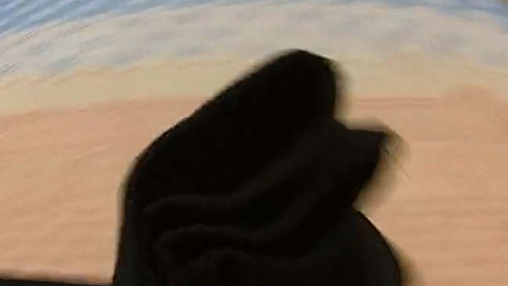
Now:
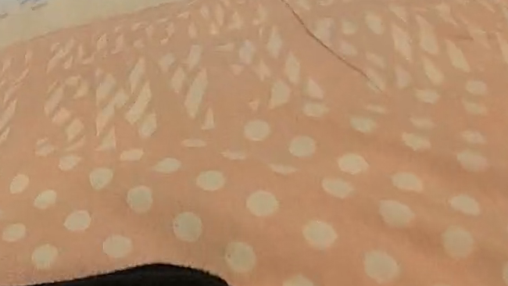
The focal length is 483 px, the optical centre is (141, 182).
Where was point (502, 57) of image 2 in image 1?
[442, 193]
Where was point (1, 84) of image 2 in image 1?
[108, 136]
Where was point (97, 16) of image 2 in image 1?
[180, 97]
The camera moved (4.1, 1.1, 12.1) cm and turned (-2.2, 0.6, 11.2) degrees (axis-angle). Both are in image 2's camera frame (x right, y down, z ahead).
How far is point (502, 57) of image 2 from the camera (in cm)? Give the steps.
In image 1: (442, 193)
Lens distortion: too large to triangulate
Depth by eye ≈ 15.6 cm
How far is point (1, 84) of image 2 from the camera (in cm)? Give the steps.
In image 1: (108, 136)
Lens distortion: too large to triangulate
Depth by eye ≈ 26.3 cm
